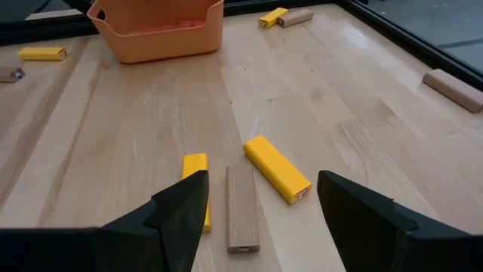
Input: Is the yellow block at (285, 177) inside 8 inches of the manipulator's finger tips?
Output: Yes.
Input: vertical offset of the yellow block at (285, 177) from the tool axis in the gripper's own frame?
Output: Down 2.1 inches.
